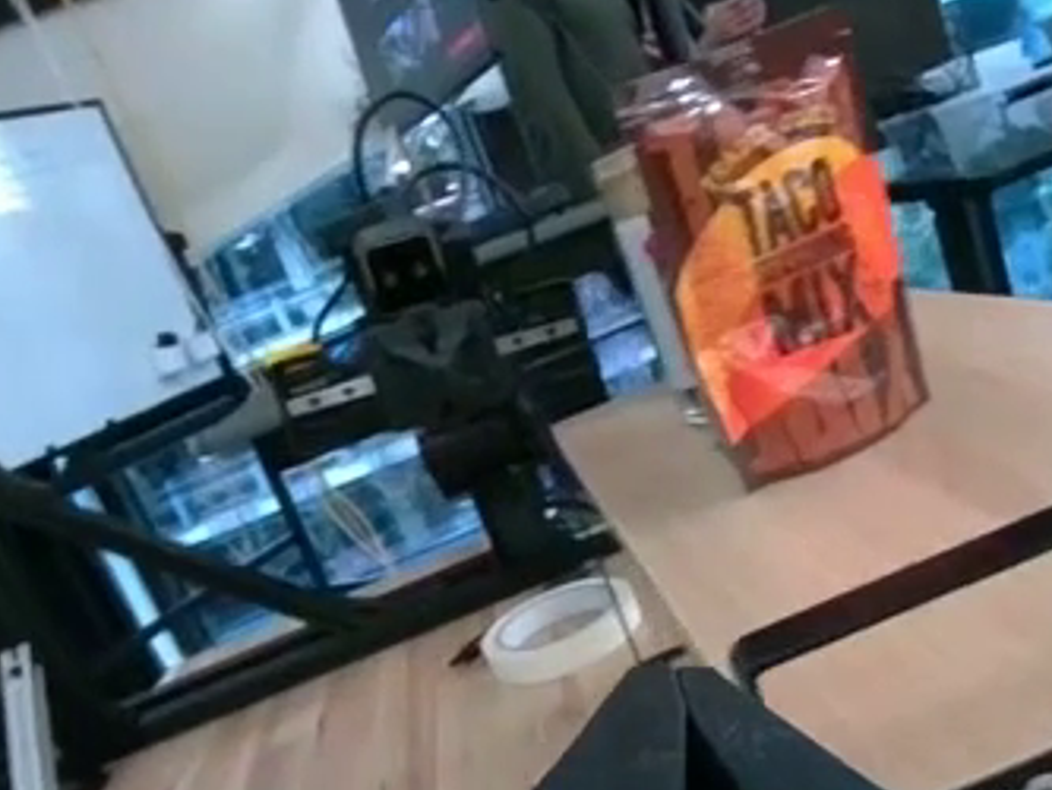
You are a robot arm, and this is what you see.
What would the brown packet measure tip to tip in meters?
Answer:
0.124m
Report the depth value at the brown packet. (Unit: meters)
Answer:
0.298m
